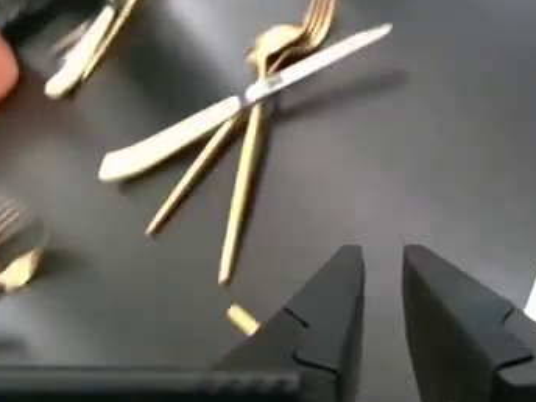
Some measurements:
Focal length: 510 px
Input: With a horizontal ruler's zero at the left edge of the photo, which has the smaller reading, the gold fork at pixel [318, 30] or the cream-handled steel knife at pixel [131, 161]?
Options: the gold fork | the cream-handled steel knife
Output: the cream-handled steel knife
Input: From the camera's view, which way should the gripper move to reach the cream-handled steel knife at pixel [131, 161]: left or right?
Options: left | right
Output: left
